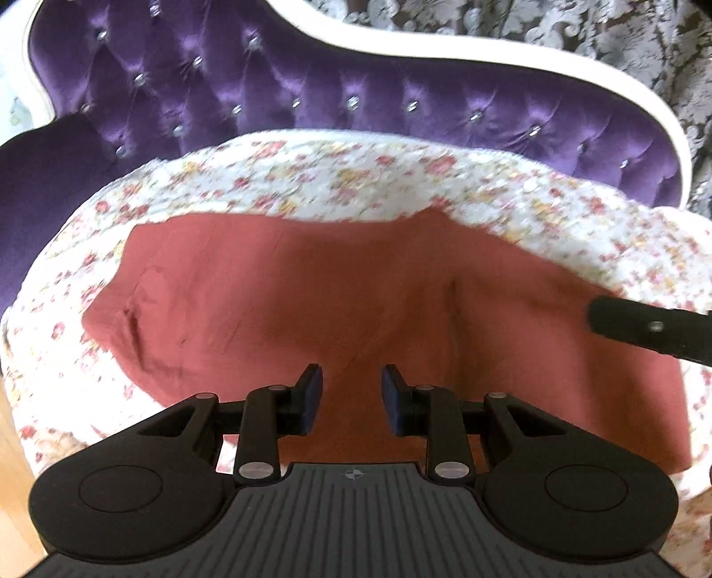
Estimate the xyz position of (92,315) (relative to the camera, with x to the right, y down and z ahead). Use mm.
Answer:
(-229, 16, 224)

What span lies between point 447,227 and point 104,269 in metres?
0.372

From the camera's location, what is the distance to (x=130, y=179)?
0.407 meters

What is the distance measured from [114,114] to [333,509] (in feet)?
2.013

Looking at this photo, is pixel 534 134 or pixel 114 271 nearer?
pixel 114 271

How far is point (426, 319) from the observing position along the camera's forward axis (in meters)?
0.240

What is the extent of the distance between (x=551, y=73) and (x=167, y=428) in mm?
588

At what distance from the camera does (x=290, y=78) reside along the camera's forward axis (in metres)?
0.430

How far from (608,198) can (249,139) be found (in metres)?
0.580

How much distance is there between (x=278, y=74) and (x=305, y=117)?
8.8 cm

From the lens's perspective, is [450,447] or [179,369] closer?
[450,447]

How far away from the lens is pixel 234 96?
44.0 cm

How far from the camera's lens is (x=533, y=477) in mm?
50

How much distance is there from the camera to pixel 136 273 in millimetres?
263

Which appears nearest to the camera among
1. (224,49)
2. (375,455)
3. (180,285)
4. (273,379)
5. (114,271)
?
(375,455)

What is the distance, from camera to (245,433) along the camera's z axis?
0.073 meters

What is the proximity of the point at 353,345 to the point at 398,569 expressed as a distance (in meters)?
0.191

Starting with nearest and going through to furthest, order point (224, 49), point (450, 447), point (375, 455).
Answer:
point (450, 447), point (375, 455), point (224, 49)

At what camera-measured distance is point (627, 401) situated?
19.5 centimetres

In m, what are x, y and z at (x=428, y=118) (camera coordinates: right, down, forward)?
(0.114, -0.275, 0.449)

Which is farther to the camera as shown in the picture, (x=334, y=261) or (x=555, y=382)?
(x=334, y=261)

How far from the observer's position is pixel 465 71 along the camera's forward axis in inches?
15.35

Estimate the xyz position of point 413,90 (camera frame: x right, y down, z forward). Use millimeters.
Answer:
(90, -314, 426)
